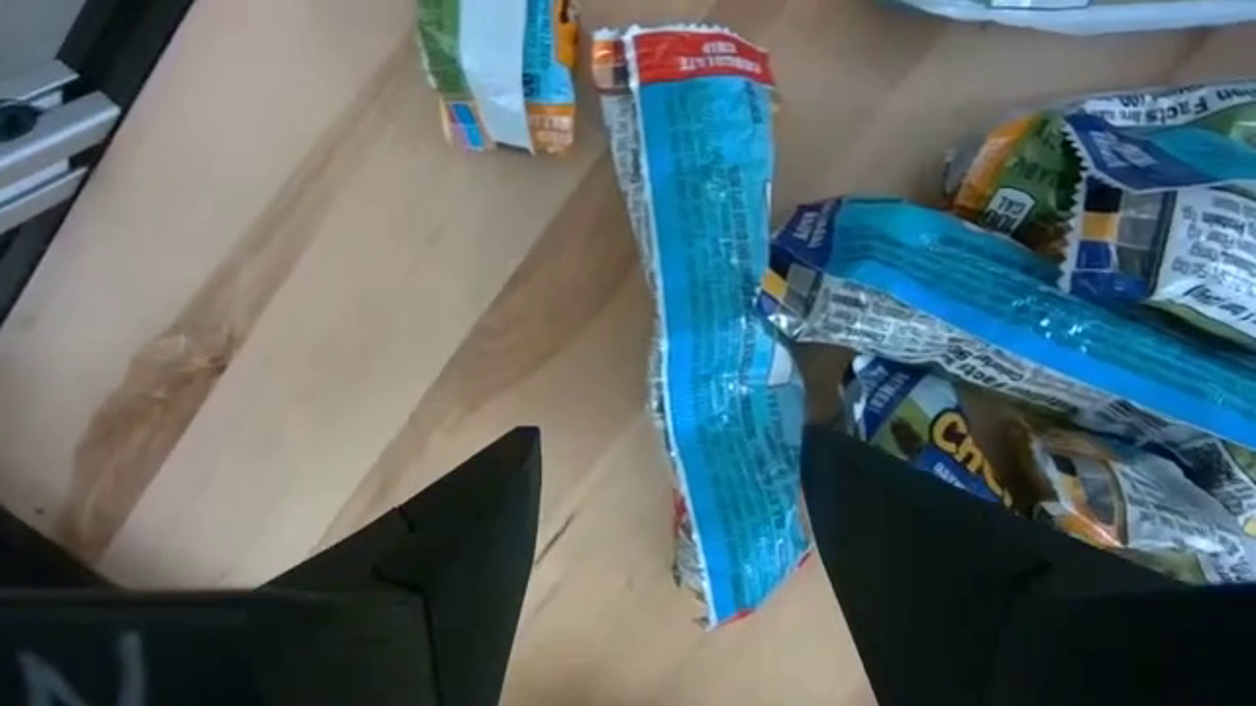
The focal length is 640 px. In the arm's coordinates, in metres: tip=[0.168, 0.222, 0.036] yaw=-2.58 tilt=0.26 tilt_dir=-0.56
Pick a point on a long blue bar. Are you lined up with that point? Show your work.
Long blue bar: at (711, 334)
Where the gripper would land: (688, 426)
Error right in the image ≈ 0.004 m
Error up in the image ≈ 0.020 m
Image right, in the arm's axes = (cos(yaw), sin(yaw)) = (cos(-2.58), sin(-2.58)) = (-0.846, -0.533)
Image up, in the arm's axes = (-sin(yaw), cos(yaw)) = (0.533, -0.846)
Move = error right · image right + error up · image up = 0.004 · (-0.846, -0.533) + 0.020 · (0.533, -0.846) = (0.007, -0.019) m
Target = tip + move = (0.168, 0.222) + (0.007, -0.019) = (0.175, 0.203) m
Distance to move = √(0.007² + (-0.019)²) = 0.02025 m
Lined up (within 0.02 m)? 0.02025 ≥ 0.02, so no
